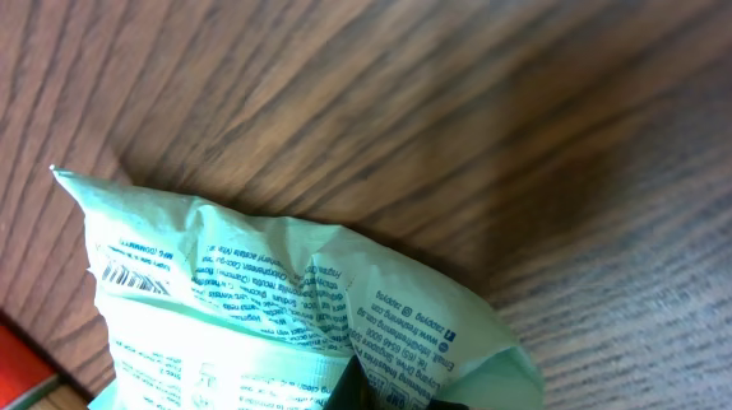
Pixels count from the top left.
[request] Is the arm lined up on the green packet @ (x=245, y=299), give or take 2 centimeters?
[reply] no
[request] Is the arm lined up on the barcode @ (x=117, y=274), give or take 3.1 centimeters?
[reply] no
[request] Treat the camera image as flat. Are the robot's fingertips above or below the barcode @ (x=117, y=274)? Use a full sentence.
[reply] The robot's fingertips appear below the barcode @ (x=117, y=274) in the camera image.
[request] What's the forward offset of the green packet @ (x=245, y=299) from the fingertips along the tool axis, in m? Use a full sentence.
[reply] The approach depth from the fingertips to the green packet @ (x=245, y=299) is about 0.011 meters.
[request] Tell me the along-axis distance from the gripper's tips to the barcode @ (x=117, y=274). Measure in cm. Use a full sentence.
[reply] Counting only the direction the gripper points, the barcode @ (x=117, y=274) is ahead of the jaw tips by 2.2 centimeters.
